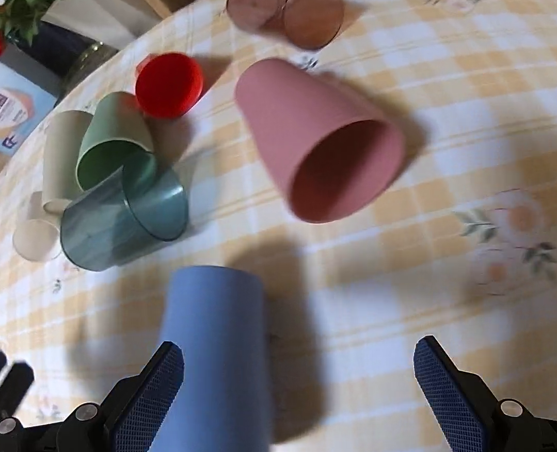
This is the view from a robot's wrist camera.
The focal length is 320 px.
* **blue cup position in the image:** [216, 374]
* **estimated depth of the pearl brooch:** Not visible
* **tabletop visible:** True
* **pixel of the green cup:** [113, 147]
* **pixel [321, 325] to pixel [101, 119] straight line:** 245 millimeters
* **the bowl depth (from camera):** No bowl in this image
